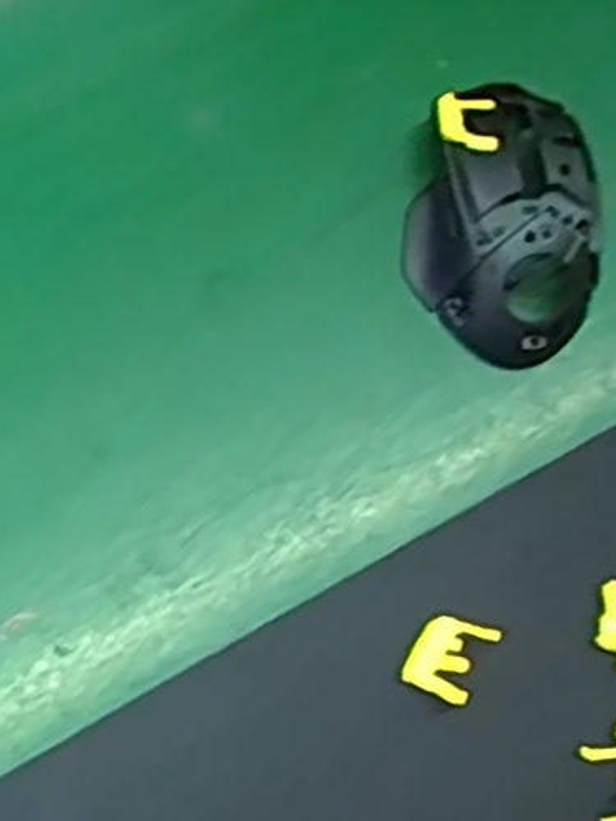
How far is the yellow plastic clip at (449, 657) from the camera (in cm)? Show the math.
Opposite edges: (468, 621), (431, 695)
Actual size ≈ 3.0 cm
Size in pixels = sqrt((468 - 431)^2 + (695 - 621)^2) = 83 px
Focal length ≈ 1130 px
Distance = focal length * actual size / size in pixels = 1130 * 3.0 / 83 = 40.8 cm
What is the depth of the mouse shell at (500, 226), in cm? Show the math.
Opposite edges: (500, 83), (500, 369)
Actual size ≈ 11.6 cm
Size in pixels = 369 - 83 = 286 px
Distance = focal length * actual size / size in pixels = 1130 * 11.6 / 286 = 45.8 cm
